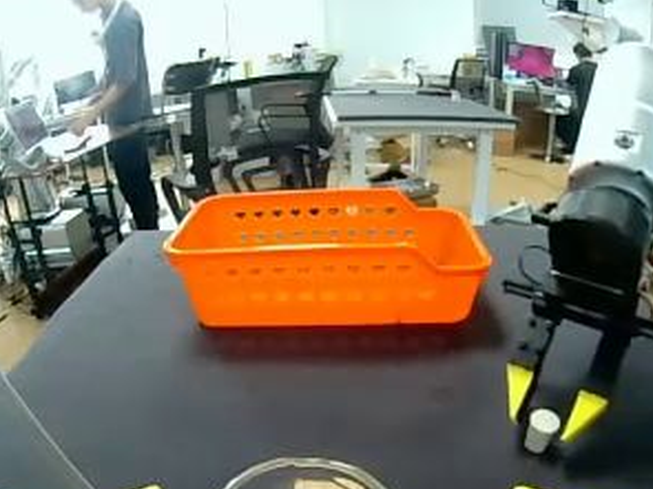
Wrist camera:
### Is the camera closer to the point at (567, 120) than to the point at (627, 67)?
no

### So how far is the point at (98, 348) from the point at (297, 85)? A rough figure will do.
approx. 44 inches

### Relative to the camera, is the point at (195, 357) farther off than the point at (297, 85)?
no

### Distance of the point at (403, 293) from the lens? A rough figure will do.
approx. 16 inches

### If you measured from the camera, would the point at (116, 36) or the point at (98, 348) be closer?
the point at (98, 348)

